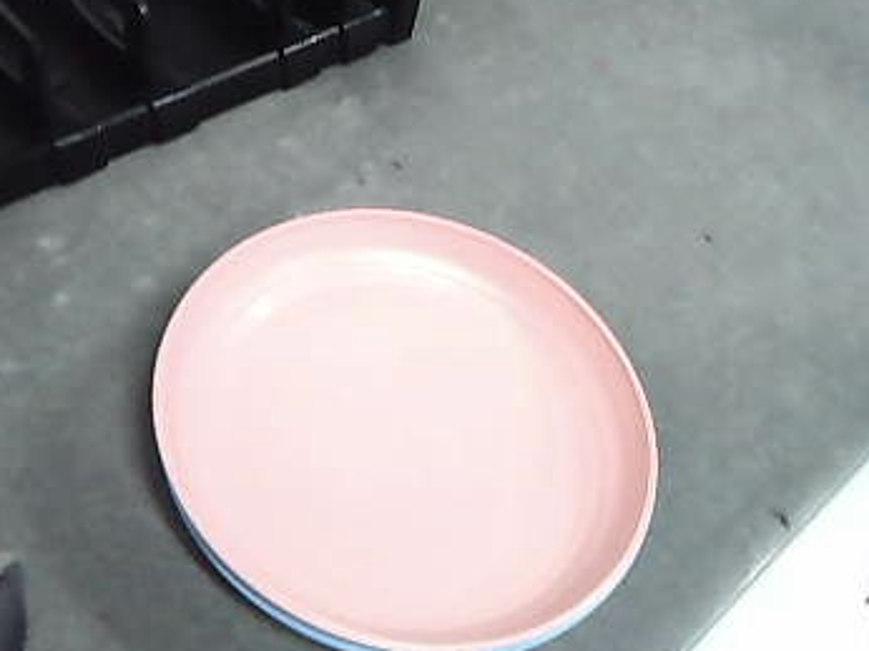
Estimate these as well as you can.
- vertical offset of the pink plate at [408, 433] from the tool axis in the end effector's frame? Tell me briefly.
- The gripper should go 0.144 m down.
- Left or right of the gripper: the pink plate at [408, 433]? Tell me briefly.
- The pink plate lies to the gripper's left.
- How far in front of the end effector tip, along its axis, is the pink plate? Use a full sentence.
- The remaining forward travel before the fingers are even with the pink plate is 0.321 m.
